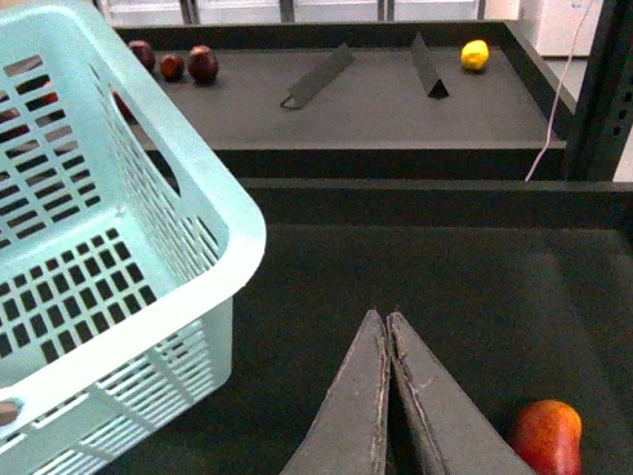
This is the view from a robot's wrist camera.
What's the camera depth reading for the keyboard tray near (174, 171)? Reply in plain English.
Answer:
The camera can't see the keyboard tray from here.
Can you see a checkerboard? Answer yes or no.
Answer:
No.
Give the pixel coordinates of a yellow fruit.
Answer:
(477, 54)
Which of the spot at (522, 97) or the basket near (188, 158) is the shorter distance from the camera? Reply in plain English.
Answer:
Checking the spot at (522, 97) against the basket near (188, 158), the one with less depth is the basket near (188, 158).
